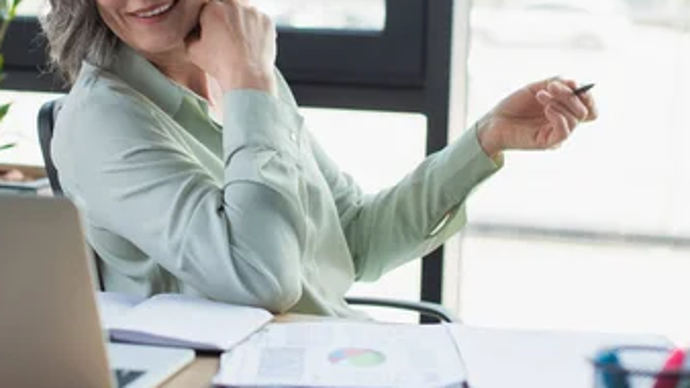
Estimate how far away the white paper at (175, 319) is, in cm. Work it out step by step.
Edges: (98, 299), (272, 319)
True size ≈ 21.0 cm
Size in the image = √((272 - 98)² + (319 - 299)²) = 175 px
Focal length ≈ 1470 px
Distance from the camera = focal length · true size / size in the image = 1470 · 21.0 / 175 = 176.4 cm
